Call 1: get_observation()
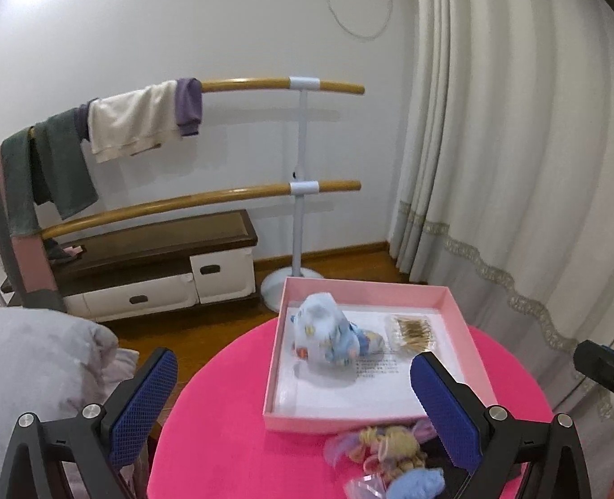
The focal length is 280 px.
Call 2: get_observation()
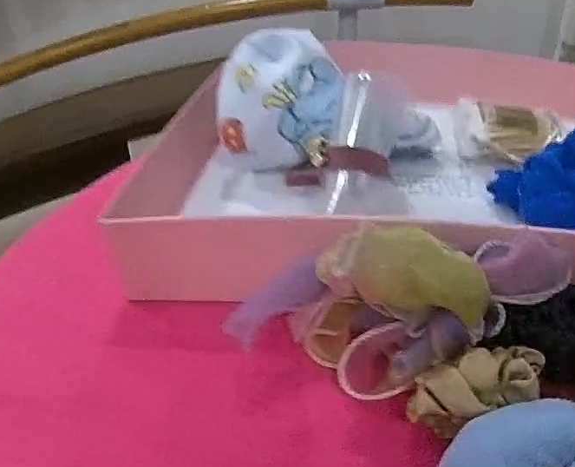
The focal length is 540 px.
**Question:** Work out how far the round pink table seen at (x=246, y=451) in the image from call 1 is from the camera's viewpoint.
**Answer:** 0.26 metres

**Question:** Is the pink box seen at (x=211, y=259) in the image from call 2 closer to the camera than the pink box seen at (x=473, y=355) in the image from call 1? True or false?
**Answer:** True

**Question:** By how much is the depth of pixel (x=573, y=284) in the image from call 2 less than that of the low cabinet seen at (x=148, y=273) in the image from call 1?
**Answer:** 0.98 metres

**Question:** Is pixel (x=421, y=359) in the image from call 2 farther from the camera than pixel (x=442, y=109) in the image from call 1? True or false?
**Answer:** False

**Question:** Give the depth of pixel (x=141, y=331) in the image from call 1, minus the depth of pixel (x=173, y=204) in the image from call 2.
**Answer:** 0.99 metres

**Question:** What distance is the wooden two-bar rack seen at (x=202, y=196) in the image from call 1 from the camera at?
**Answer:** 1.13 metres

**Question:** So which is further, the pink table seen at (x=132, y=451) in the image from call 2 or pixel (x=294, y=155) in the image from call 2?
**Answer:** Pixel (x=294, y=155) in the image from call 2

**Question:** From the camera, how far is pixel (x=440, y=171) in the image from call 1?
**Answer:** 1.36 metres

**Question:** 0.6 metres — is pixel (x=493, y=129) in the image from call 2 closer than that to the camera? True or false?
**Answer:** True

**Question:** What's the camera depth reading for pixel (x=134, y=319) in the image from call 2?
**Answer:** 0.28 metres

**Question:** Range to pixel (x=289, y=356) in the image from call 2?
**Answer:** 0.25 metres

